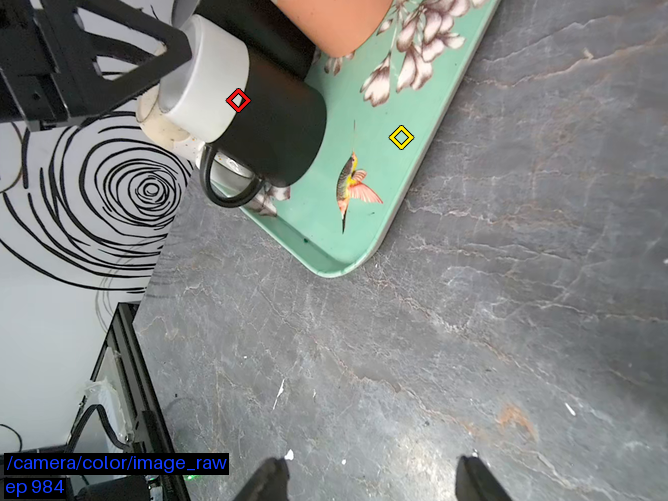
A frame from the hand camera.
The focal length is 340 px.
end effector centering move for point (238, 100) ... Left by 9.0 centimetres, up by 8.7 centimetres
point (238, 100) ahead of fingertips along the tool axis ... 20.5 centimetres
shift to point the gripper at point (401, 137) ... Right by 2.3 centimetres, up by 6.5 centimetres
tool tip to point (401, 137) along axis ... 18.9 centimetres
